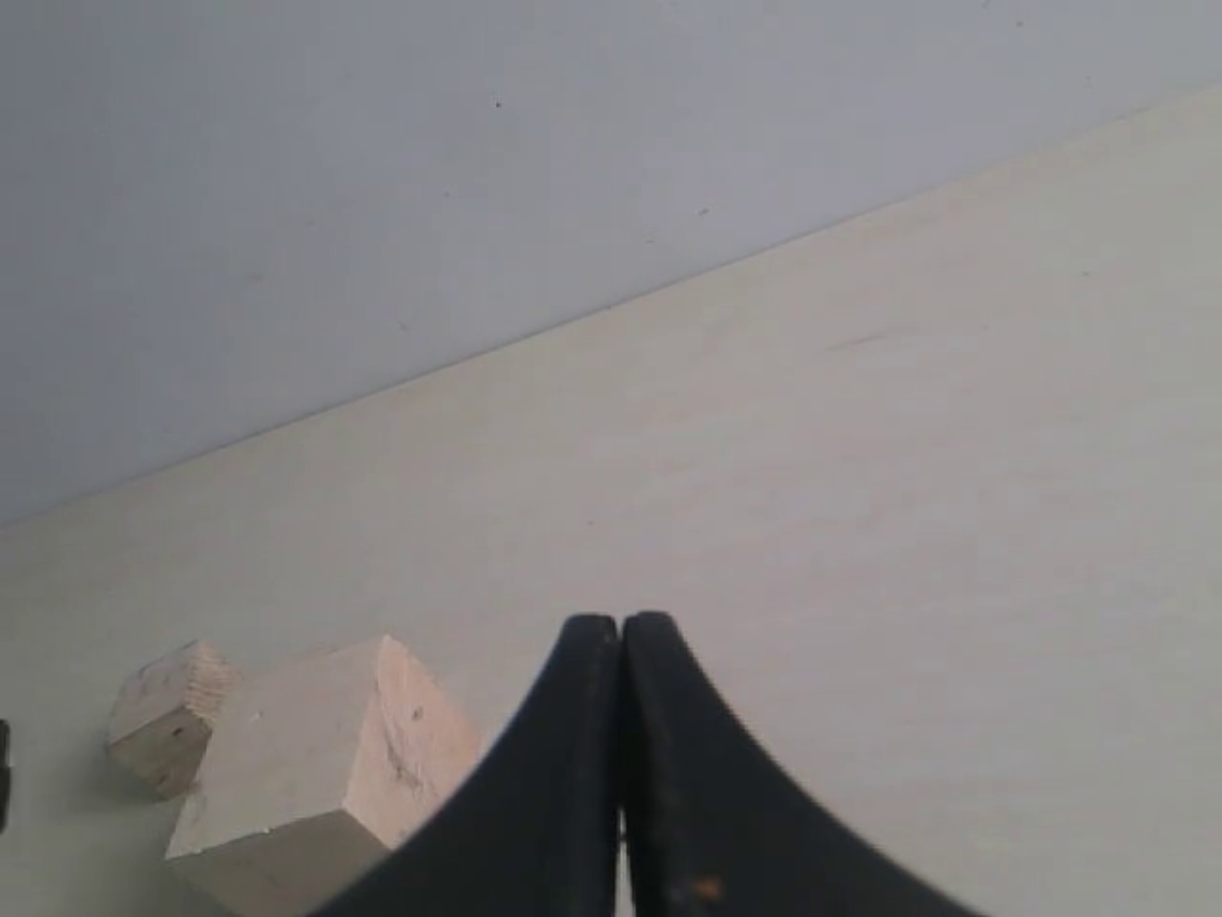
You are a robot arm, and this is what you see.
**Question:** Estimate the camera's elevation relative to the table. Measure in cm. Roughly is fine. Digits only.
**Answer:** 31

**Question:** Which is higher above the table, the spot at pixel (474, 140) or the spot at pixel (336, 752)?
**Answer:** spot at pixel (474, 140)

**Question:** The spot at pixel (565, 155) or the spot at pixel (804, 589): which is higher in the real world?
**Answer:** spot at pixel (565, 155)

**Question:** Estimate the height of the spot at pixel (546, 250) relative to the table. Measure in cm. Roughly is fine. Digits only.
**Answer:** 6

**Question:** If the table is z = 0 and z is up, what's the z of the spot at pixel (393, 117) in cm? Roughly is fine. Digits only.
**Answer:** 18

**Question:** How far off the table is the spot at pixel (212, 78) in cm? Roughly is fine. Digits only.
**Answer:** 25

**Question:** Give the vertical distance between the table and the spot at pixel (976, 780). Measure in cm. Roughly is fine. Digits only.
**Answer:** 0

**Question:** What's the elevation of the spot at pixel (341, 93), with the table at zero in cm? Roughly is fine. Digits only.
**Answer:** 21

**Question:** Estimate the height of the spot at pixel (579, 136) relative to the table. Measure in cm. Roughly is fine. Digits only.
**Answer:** 12

